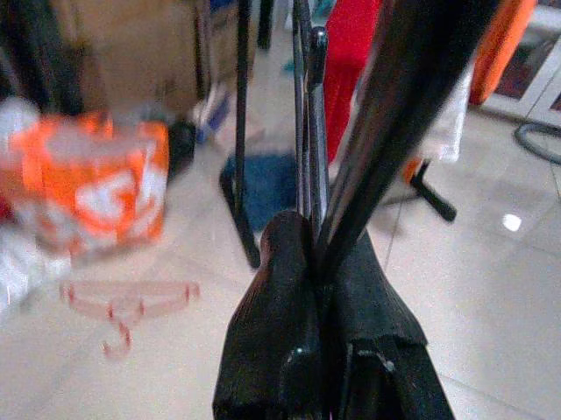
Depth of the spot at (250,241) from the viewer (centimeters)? 96.5 centimeters
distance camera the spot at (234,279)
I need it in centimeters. 92.2 centimeters
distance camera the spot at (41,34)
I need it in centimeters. 84.2 centimeters
